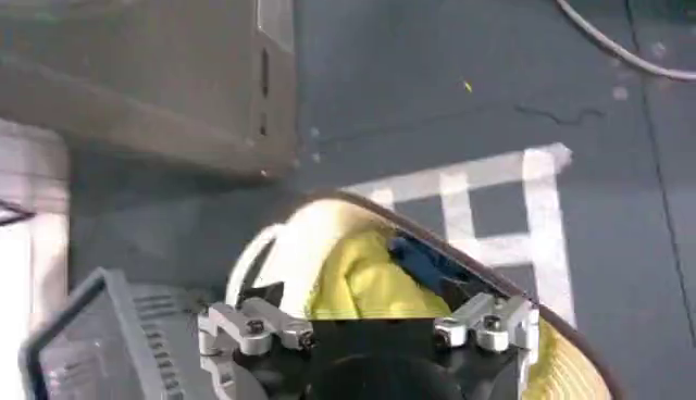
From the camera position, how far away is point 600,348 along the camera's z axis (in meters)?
0.567

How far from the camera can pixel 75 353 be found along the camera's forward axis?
65.3 cm

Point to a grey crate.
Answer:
(99, 338)

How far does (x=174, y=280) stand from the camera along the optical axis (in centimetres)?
95.9

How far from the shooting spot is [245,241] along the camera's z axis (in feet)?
2.849

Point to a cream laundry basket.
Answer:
(327,245)
